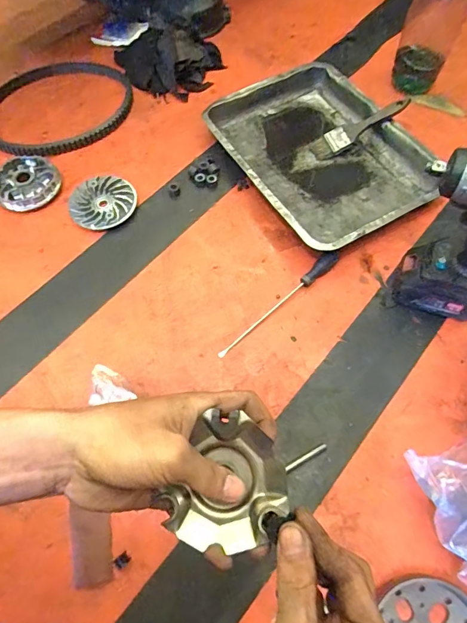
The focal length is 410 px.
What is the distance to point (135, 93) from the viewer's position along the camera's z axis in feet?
2.768

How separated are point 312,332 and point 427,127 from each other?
1.715 feet

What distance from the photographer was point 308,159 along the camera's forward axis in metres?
0.760

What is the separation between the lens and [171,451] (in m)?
0.239

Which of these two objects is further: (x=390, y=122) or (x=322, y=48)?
(x=322, y=48)

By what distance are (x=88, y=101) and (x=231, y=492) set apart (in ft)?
2.687

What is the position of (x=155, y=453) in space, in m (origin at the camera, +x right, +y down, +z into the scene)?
(-0.045, 0.082, 0.237)

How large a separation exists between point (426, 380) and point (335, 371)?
0.125m

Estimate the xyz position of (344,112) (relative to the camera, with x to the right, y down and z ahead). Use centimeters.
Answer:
(22.3, -39.7, 82.1)

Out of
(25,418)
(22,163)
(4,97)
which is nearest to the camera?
(25,418)

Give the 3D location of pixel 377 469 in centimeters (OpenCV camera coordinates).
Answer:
(18.2, 19.9, 51.9)

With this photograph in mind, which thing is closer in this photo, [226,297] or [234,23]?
[226,297]

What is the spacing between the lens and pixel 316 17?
98.4 cm

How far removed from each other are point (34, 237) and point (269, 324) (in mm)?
412

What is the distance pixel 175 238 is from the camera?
2.266 feet

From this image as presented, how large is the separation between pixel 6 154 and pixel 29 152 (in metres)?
0.051

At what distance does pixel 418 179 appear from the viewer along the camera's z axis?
2.374 ft

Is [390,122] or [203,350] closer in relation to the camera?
[203,350]

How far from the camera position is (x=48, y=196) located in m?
0.709

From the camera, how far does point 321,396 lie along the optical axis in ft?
1.840

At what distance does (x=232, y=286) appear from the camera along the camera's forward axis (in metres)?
0.642

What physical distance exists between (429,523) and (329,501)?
11.9cm

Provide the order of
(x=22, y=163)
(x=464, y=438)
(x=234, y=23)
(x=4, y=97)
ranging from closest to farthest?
(x=464, y=438)
(x=22, y=163)
(x=4, y=97)
(x=234, y=23)
